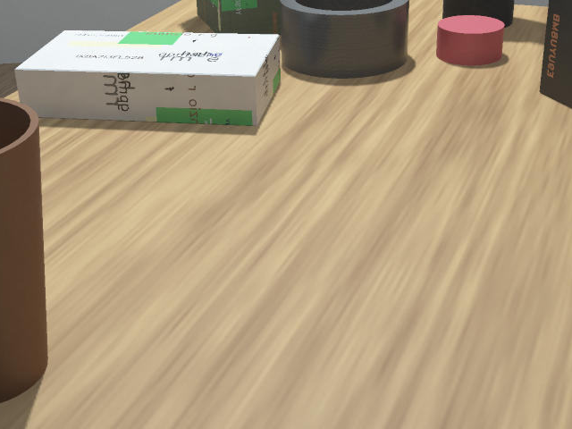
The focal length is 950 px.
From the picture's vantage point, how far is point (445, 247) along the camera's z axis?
476 millimetres

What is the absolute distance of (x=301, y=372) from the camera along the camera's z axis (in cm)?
38.6

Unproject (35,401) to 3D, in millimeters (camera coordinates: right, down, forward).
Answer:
(-99, 74, 373)

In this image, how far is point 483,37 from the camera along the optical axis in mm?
714

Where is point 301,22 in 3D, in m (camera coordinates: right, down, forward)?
(0.012, -0.141, 0.699)

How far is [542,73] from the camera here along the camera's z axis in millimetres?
658

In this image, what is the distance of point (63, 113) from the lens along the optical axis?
2.113 feet

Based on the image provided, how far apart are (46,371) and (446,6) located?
54.4cm

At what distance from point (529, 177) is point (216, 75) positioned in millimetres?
208

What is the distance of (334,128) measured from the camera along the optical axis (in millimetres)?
619

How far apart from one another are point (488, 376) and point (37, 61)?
404mm

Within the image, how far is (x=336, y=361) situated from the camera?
392mm

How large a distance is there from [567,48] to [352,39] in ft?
0.499

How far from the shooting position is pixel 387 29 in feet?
2.289

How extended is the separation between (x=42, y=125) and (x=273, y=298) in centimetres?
27.5

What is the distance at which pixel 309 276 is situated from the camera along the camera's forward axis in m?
0.453

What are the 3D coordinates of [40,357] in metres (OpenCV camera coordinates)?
(-0.100, 0.058, 0.382)
